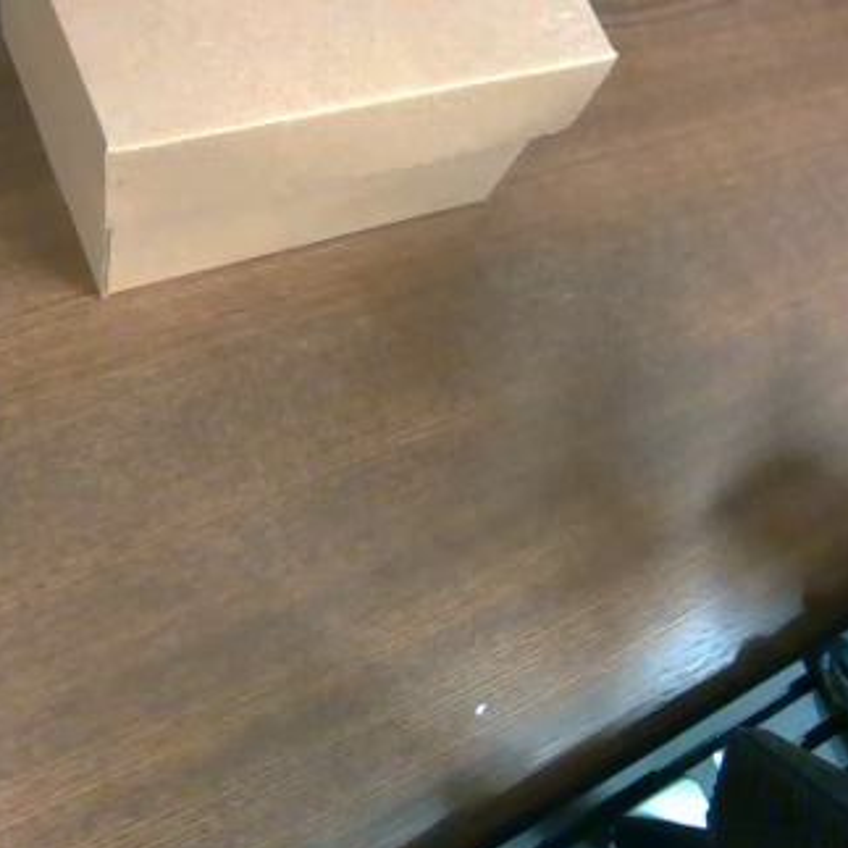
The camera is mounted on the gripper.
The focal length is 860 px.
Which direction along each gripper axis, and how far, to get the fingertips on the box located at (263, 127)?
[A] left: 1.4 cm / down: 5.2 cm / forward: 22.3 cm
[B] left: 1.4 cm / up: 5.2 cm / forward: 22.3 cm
[B]
